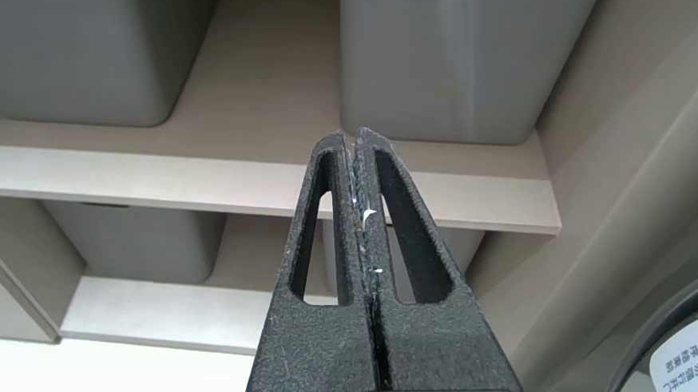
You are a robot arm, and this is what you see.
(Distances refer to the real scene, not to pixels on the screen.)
As the crow flies, pixel x=682, y=22 to pixel x=656, y=180 is 12.1 centimetres.
From the viewpoint of this photo, pixel x=682, y=22 is 37.4 centimetres away.
Weighing pixel x=656, y=180 against pixel x=499, y=309 for camera distance, the nearer is pixel x=656, y=180.
Pixel x=76, y=126 has a depth from the camera of 60.0 centimetres.
Looking through the camera, pixel x=352, y=8 is about 47.4 centimetres away.
